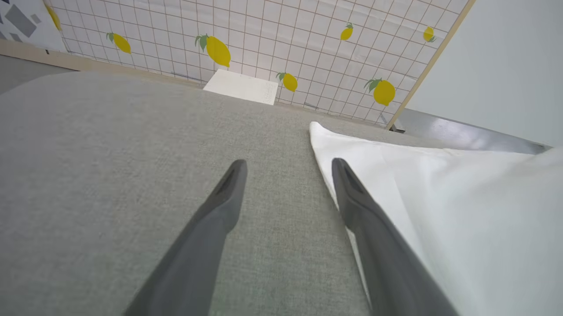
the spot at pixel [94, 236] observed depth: 13 centimeters
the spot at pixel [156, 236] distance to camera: 14 centimeters
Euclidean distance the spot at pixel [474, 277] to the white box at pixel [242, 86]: 68 centimeters
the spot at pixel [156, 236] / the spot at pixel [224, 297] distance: 6 centimeters
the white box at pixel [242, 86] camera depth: 70 centimeters
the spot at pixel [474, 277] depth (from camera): 16 centimeters
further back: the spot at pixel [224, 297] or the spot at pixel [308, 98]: the spot at pixel [308, 98]
